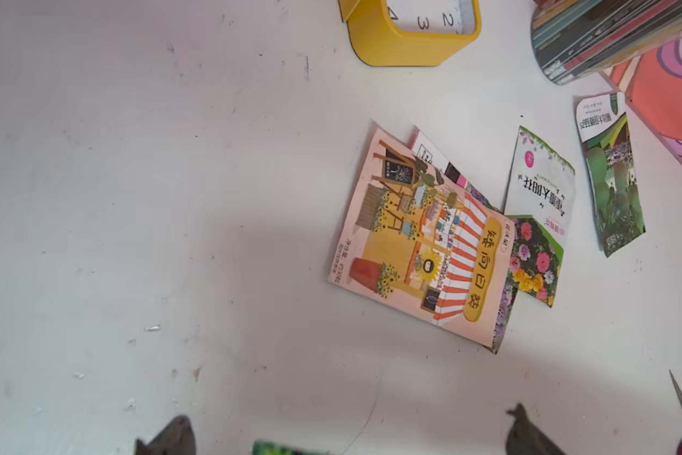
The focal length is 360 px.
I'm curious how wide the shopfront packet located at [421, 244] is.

Looks like 11.3 cm.

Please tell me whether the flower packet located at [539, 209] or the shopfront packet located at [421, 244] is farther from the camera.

The flower packet, I'd say.

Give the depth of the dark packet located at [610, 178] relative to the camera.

44.1 cm from the camera.

